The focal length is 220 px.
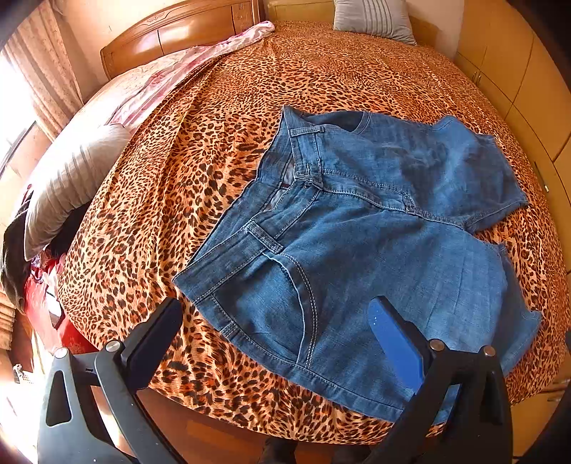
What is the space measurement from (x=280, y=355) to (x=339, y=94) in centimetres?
48.3

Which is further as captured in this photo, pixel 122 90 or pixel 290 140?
pixel 122 90

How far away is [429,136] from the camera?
303 millimetres

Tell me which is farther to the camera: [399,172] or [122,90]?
[122,90]

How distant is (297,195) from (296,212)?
2.8 centimetres

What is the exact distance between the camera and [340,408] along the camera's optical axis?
16.7 centimetres

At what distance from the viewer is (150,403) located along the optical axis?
180 millimetres

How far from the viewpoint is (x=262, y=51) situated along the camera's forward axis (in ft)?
1.851

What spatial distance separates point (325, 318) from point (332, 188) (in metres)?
0.157

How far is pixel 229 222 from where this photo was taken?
0.883 feet

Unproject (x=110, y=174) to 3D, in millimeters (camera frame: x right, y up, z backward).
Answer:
(-357, 130, -365)

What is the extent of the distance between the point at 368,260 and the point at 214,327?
176mm

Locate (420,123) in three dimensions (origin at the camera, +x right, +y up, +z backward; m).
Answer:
(0.292, 0.224, -0.328)

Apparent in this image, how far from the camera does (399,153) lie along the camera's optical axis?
0.892 ft

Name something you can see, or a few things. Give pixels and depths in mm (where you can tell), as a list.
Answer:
- wooden headboard (178, 32)
- pink floral quilt (171, 74): 907 mm
- grey striped pillow (67, 178)

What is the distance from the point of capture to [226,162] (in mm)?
320

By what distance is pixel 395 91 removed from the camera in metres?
0.392
